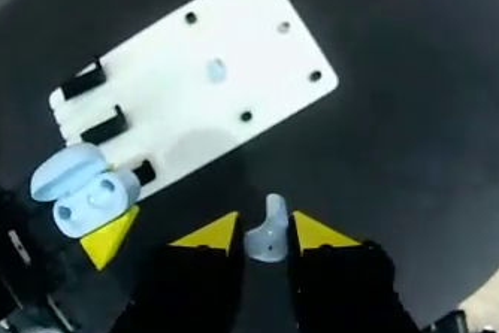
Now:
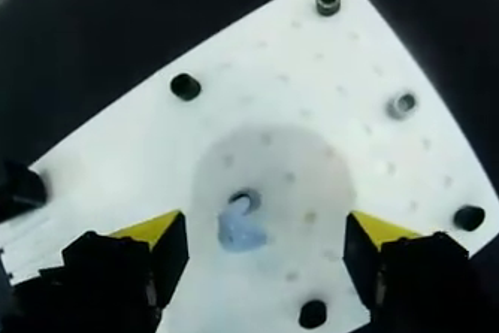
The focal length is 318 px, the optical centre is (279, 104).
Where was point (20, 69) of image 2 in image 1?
[75, 11]
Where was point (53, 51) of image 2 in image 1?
[103, 0]
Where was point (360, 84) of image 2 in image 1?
[268, 18]
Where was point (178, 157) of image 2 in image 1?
[187, 49]
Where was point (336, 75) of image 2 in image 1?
[258, 14]
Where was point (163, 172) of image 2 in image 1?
[180, 56]
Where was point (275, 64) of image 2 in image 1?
[232, 9]
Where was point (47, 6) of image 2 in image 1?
out of view
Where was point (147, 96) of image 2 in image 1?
[170, 23]
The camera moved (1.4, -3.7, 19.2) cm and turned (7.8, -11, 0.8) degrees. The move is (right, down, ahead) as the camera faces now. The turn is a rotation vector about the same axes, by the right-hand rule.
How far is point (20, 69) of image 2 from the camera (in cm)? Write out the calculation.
Match in image 1: (75, 11)
Lens distortion: too large to triangulate
Depth by eye ~ 18.3 cm
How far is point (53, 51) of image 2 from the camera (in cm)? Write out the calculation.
Match in image 1: (103, 0)
Lens distortion: too large to triangulate
Depth by eye ~ 18.0 cm
